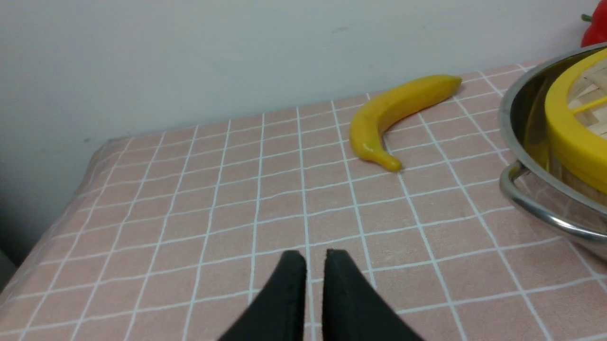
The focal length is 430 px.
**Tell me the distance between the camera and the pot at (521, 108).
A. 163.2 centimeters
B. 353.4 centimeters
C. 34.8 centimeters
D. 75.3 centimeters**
C

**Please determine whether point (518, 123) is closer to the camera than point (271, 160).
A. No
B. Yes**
B

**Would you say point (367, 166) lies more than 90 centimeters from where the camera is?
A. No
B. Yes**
A

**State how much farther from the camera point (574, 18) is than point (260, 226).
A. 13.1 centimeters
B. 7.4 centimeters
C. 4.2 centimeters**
A

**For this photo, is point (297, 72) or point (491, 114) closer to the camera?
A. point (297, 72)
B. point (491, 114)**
B

